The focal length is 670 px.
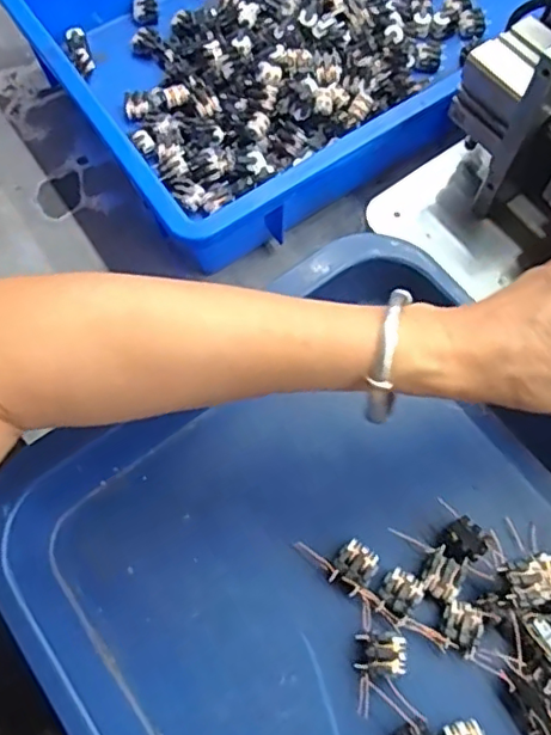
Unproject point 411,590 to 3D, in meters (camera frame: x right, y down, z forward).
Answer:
(0.069, 0.112, 0.350)

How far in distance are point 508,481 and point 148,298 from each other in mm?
230

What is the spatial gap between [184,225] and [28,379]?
161mm

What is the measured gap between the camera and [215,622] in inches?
14.12

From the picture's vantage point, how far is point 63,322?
0.868 feet

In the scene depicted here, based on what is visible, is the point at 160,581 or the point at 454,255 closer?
the point at 160,581

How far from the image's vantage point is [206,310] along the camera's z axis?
278 millimetres

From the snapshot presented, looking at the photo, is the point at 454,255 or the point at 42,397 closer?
the point at 42,397

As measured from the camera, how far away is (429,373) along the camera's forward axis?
28.2cm

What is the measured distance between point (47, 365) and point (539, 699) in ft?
0.894

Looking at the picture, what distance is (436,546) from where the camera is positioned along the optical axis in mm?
364

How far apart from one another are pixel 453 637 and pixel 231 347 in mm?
188

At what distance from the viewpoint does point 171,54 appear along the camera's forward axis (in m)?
0.517

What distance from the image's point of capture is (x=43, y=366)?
0.861 feet

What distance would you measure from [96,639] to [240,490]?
10.4 cm

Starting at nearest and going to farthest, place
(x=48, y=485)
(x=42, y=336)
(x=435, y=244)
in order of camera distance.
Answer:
1. (x=42, y=336)
2. (x=48, y=485)
3. (x=435, y=244)

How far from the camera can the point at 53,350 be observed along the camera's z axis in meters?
0.260

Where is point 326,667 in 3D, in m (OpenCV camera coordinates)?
(0.026, 0.149, 0.349)

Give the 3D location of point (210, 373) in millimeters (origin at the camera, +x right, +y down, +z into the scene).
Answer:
(-27, 2, 281)

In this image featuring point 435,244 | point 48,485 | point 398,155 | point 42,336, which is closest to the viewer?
point 42,336

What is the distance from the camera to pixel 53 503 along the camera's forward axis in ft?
1.169

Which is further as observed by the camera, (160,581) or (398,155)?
(398,155)

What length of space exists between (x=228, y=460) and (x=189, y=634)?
0.296ft
